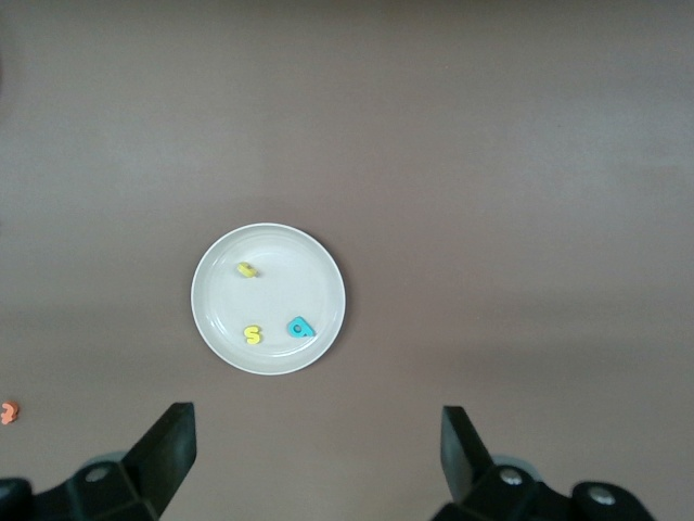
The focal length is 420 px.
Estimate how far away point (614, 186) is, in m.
0.532
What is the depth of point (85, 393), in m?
0.587
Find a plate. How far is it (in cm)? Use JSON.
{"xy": [293, 299], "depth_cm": 55.8}
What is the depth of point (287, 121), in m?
0.533
